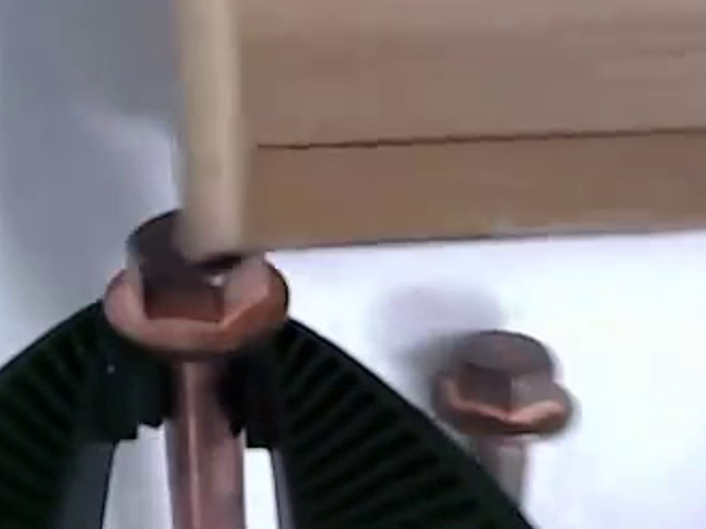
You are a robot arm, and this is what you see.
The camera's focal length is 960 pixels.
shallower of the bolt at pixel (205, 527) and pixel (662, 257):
bolt at pixel (205, 527)
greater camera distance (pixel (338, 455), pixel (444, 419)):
pixel (444, 419)
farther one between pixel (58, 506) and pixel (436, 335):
pixel (436, 335)
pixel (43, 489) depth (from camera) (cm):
9.4
